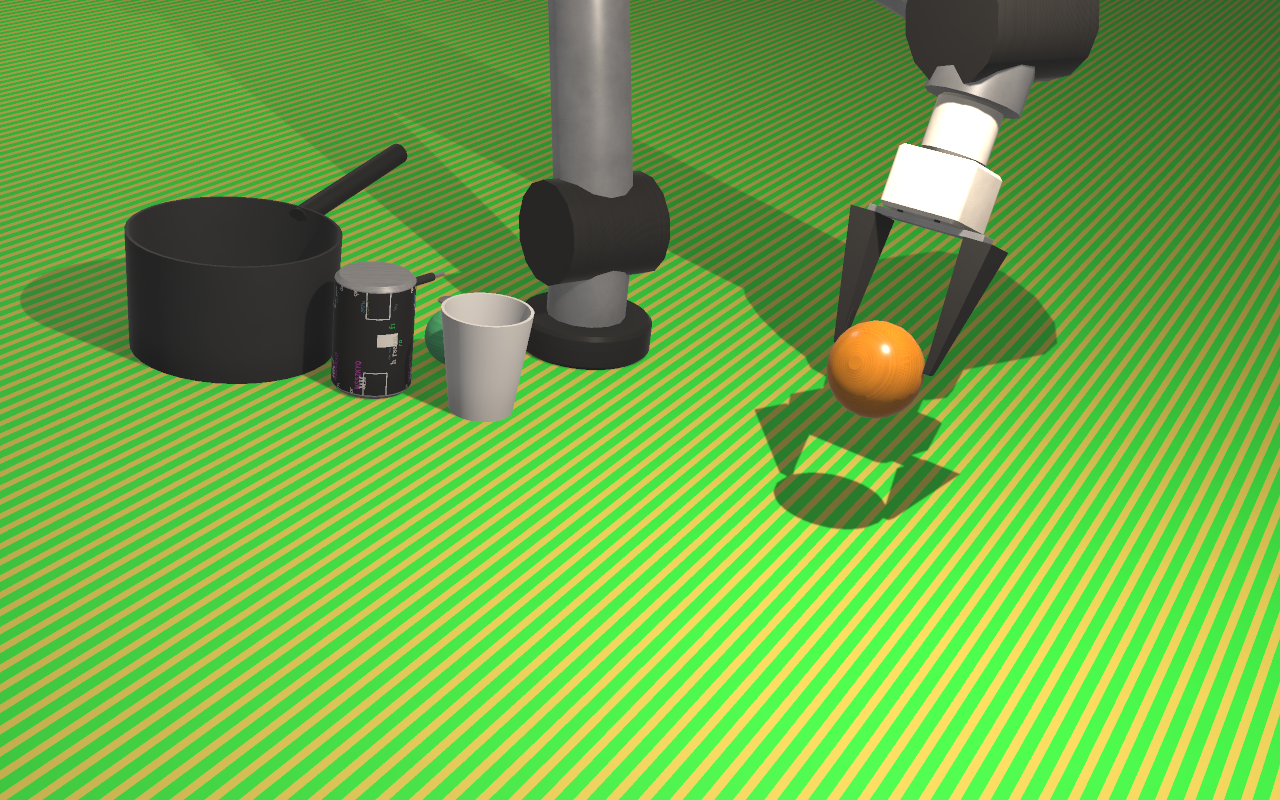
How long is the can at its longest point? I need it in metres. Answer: 0.13 metres, roughly.
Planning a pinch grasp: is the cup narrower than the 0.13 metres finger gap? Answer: Yes.
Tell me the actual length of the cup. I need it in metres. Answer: 0.12 metres.
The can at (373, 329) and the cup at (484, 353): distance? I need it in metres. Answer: My estimate is 0.11 metres.
